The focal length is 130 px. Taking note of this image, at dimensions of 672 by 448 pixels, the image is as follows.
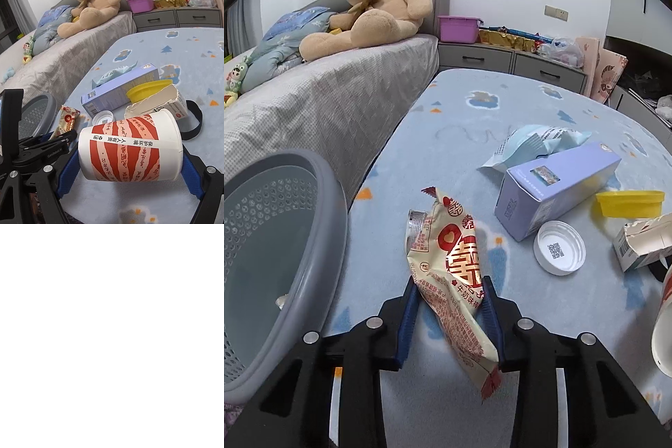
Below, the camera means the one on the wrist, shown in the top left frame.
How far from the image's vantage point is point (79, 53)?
715mm

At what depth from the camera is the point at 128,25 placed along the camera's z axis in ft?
3.527

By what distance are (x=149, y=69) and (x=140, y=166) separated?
18.2 centimetres

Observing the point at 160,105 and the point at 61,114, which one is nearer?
the point at 160,105

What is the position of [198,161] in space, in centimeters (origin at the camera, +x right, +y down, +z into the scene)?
(5.9, 3.6, 7.3)

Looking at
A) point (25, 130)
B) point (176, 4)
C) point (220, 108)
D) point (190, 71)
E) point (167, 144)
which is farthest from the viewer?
point (176, 4)

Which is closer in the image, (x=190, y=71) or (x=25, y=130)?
(x=190, y=71)

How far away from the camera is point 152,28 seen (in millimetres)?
1132

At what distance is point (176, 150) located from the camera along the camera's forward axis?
8.5 centimetres

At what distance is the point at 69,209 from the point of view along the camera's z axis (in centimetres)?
15.1

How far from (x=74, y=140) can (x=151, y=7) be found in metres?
1.438

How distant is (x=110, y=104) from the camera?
24.2 centimetres

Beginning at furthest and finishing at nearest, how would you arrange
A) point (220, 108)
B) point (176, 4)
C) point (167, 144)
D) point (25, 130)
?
1. point (176, 4)
2. point (25, 130)
3. point (220, 108)
4. point (167, 144)

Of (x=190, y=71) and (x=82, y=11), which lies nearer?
(x=190, y=71)

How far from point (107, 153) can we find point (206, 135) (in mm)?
141

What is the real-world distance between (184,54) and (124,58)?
0.185 m

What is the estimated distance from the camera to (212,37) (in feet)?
1.003

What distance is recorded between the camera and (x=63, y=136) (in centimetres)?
21.0

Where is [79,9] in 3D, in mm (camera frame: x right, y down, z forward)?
(-437, -1213, 1202)

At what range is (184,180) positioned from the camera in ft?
0.405

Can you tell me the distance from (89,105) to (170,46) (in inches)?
12.42

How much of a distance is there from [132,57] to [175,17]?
1.074 m

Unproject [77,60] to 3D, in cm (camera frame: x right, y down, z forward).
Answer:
(-20.4, -29.1, 71.1)
